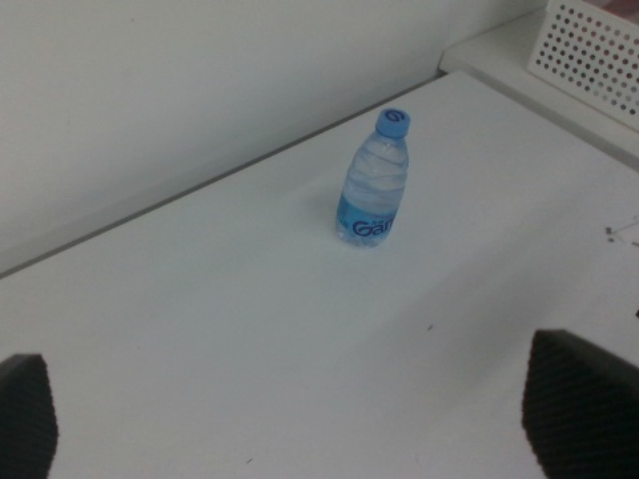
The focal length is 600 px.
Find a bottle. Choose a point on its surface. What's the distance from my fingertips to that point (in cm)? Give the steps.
Where the fingertips would meet: at (284, 396), depth ≈ 11.9 cm
Bottle: at (373, 200), depth ≈ 63.3 cm
Forward = object depth - fingertip depth = 63.3 - 11.9 = 51.4 cm
Right of the fingertips ≈ 11.1 cm
Down from the fingertips ≈ -7.2 cm
Distance = √(forward² + right² + down²) = √(51.4² + 11.1² + (-7.2)²) = 53.1 cm
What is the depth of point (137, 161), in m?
0.728
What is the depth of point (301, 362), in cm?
58.8
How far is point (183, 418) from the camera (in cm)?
54.2
